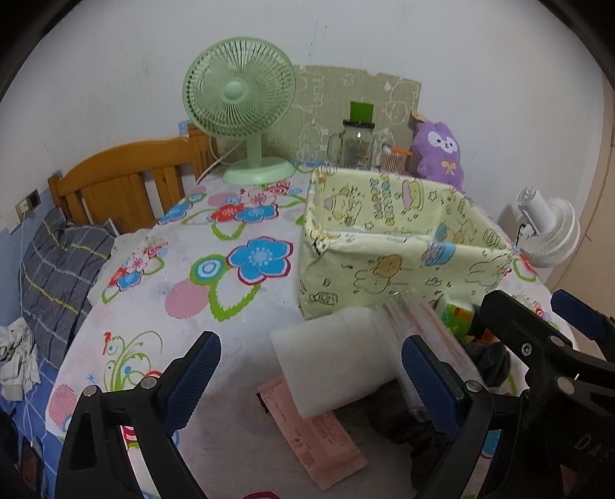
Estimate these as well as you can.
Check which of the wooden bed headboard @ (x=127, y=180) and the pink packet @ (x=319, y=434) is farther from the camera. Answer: The wooden bed headboard
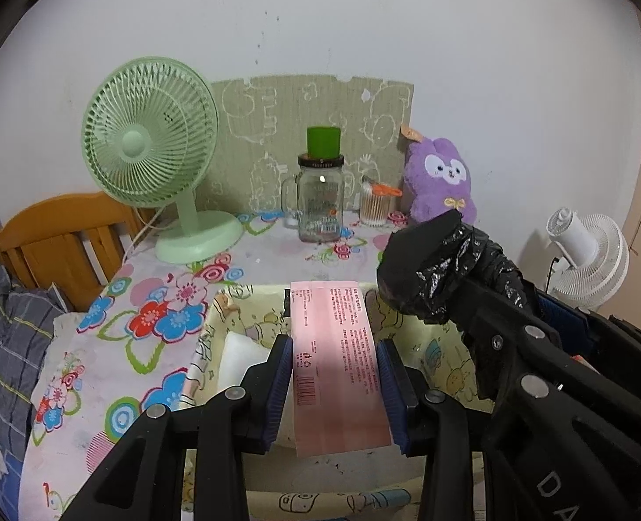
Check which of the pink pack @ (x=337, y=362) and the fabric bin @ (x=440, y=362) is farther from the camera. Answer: The fabric bin
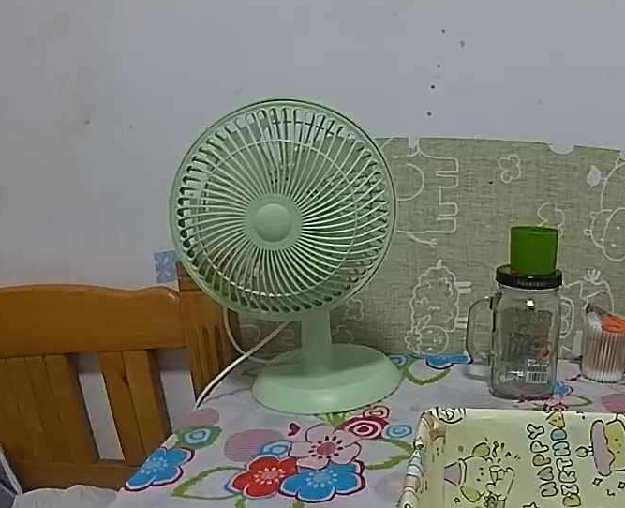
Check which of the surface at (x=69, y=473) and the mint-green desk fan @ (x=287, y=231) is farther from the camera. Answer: The surface at (x=69, y=473)
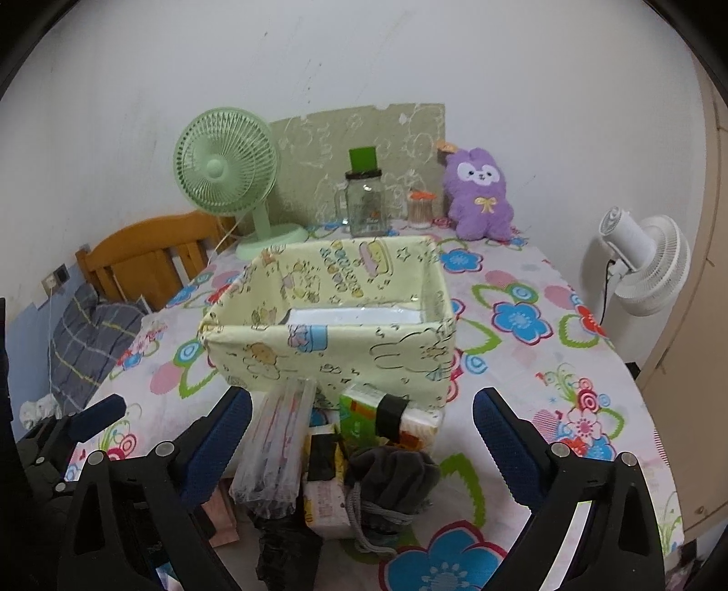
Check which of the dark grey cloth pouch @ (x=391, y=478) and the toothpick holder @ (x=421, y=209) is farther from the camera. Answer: The toothpick holder
